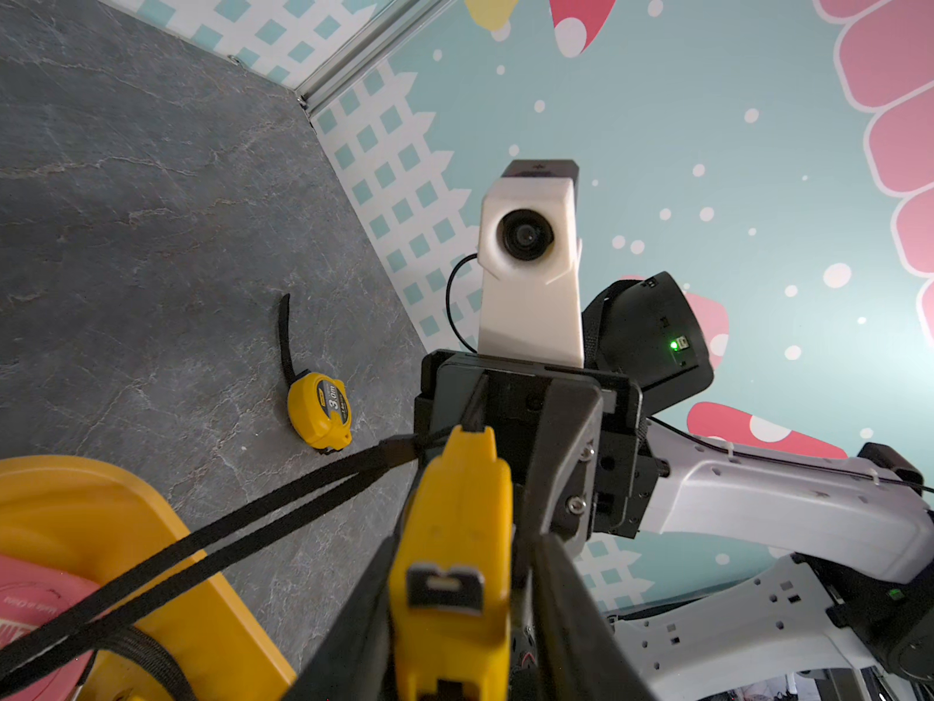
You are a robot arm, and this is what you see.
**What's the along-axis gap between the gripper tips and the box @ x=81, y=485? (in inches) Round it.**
Depth-wise, along the approach, the box @ x=81, y=485 lies in front of the fingers by 2 in.

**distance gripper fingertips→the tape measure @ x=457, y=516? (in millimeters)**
The straight-line distance between the gripper tips and the tape measure @ x=457, y=516 is 27 mm.

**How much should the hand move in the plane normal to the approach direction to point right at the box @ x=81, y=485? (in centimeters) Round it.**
To center the box @ x=81, y=485 on the tool axis, the gripper moves 16 cm left and 3 cm down.

